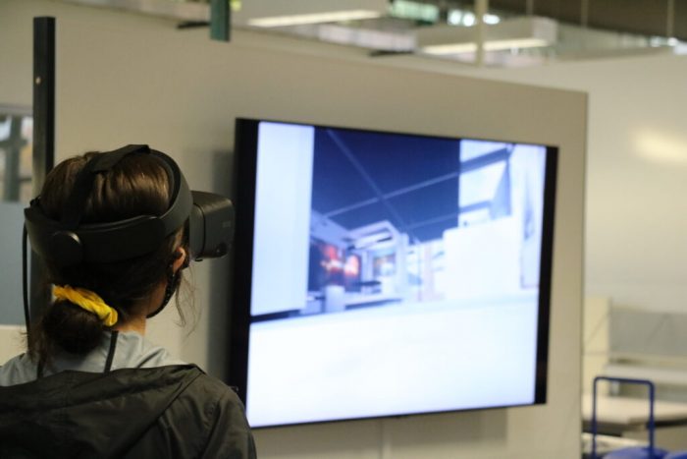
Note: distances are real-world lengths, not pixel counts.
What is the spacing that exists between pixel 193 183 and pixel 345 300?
1.76ft

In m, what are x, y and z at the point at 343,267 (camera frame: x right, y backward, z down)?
(0.00, -3.12, 0.11)

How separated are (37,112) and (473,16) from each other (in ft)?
27.0

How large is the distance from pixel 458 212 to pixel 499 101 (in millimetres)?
494

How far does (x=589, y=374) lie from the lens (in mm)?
7312

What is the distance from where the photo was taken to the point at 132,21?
25.7ft

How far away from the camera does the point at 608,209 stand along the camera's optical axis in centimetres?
769

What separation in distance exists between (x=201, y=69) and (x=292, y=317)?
0.70 m

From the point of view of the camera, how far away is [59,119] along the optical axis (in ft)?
8.77

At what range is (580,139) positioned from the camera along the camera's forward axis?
3914 millimetres

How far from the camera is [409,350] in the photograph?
3.29 meters

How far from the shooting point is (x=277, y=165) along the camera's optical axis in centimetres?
296

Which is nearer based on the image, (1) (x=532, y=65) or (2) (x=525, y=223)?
(2) (x=525, y=223)

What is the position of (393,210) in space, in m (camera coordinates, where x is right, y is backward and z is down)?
(0.14, -3.24, -0.05)

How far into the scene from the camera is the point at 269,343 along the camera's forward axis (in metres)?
2.99

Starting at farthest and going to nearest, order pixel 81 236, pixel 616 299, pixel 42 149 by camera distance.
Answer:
pixel 616 299 → pixel 42 149 → pixel 81 236

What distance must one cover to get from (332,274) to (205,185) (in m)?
0.43

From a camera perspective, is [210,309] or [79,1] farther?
[79,1]

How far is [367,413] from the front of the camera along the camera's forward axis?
323 cm

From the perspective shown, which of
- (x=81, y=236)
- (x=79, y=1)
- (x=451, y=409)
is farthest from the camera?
(x=79, y=1)

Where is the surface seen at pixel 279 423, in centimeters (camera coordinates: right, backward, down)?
(-17, -302, 52)

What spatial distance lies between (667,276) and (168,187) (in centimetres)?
656
